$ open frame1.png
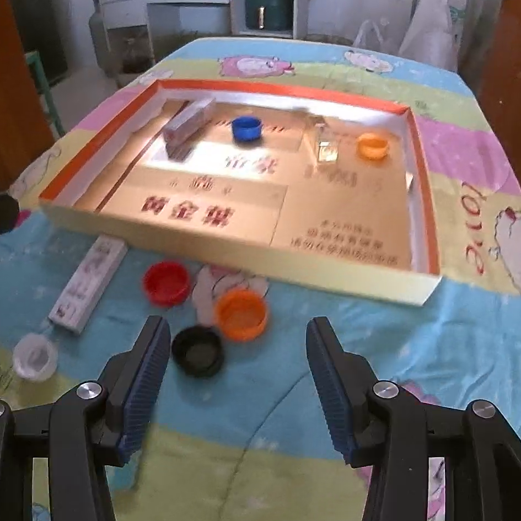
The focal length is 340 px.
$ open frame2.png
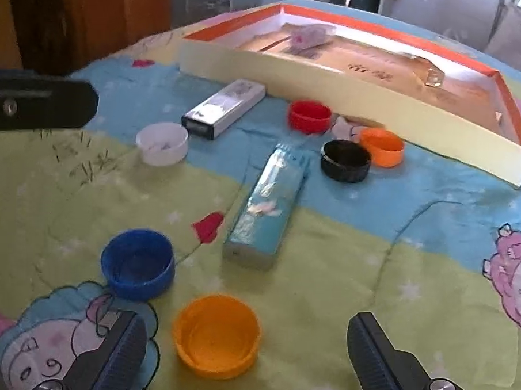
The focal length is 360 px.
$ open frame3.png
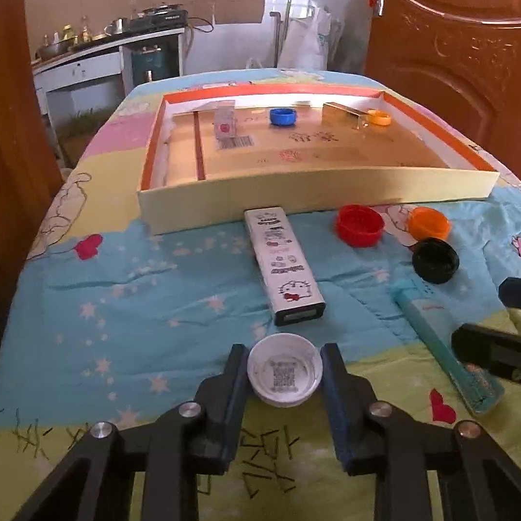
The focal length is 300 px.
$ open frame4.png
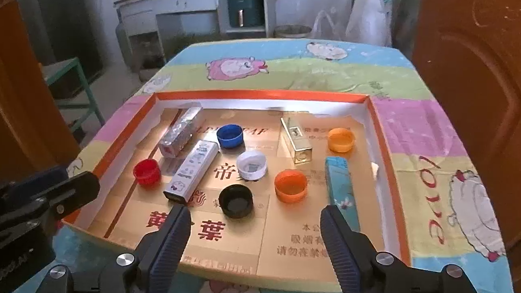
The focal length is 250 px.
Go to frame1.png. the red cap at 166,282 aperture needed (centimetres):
3
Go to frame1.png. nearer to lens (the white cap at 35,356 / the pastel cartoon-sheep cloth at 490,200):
white cap
